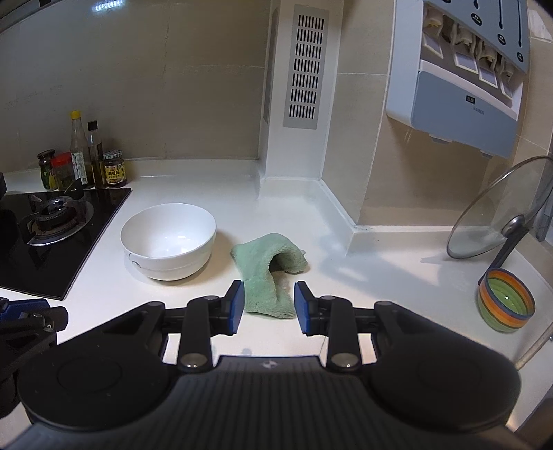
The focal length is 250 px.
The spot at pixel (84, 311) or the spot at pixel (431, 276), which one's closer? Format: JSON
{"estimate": "spot at pixel (84, 311)"}
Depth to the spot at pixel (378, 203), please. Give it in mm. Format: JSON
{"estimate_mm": 446}
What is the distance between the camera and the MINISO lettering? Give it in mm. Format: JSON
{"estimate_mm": null}
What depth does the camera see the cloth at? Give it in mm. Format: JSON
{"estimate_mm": 332}
